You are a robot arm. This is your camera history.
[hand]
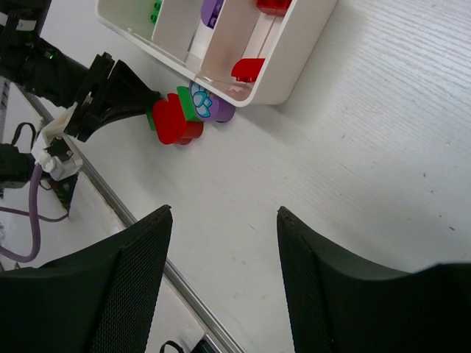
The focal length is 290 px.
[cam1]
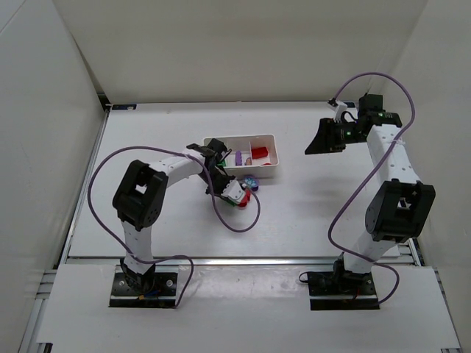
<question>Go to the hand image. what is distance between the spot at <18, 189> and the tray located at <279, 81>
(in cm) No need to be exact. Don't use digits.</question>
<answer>eighty-six centimetres</answer>
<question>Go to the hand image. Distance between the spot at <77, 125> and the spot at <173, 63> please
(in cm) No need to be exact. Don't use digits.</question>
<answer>fourteen centimetres</answer>
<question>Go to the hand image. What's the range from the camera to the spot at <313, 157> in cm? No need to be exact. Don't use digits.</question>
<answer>thirty-two centimetres</answer>
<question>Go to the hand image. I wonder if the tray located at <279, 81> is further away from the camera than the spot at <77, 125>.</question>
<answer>nope</answer>
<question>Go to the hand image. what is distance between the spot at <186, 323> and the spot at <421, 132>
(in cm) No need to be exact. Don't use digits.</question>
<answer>forty-two centimetres</answer>
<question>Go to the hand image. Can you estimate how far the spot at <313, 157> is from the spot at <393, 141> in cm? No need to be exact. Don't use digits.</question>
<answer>eight centimetres</answer>
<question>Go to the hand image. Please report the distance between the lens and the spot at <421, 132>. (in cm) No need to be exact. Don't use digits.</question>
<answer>twenty-six centimetres</answer>
